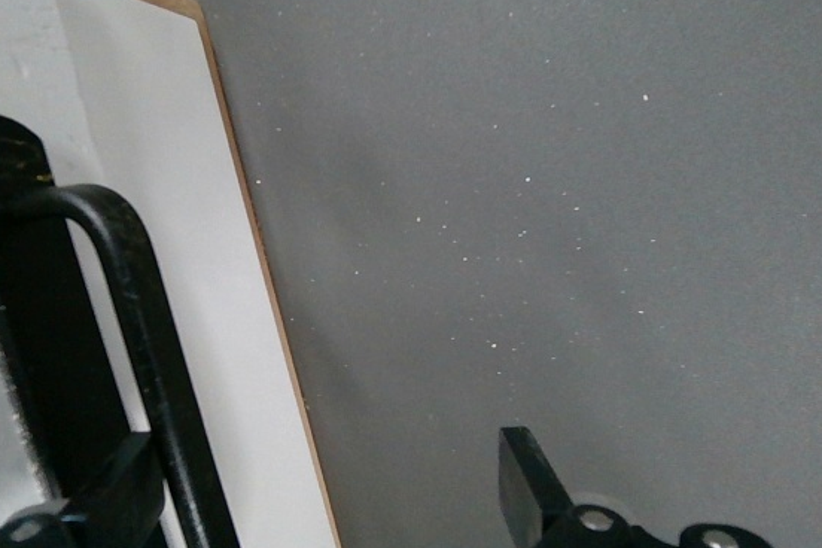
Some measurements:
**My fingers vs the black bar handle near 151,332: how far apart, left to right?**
0.044 m left

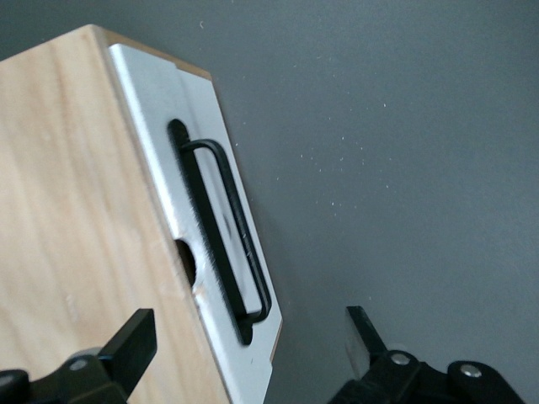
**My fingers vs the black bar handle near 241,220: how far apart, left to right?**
0.015 m left

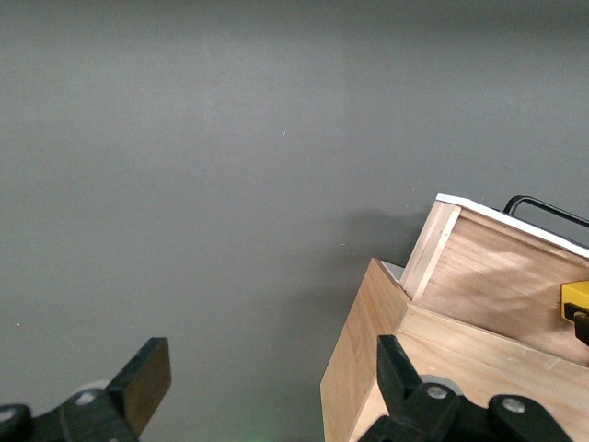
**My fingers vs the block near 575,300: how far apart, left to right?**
0.350 m right

